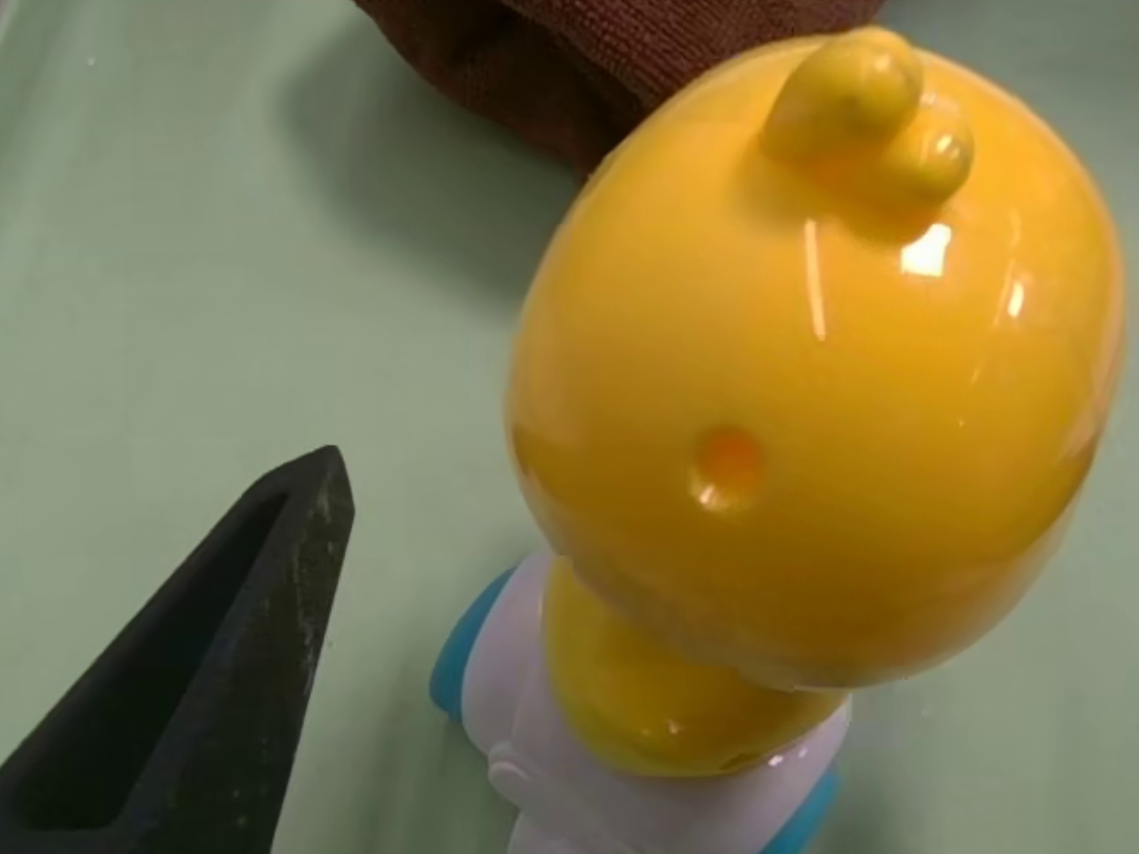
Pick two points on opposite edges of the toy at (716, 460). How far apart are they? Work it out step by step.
Real span: about 4.3 cm
Edges: (513, 373), (1023, 593)
Span in pixels = sqrt((1023 - 513)^2 + (593 - 373)^2) = 555 px
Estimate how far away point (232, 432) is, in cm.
18.8
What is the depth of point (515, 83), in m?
0.192
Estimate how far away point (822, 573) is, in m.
0.078
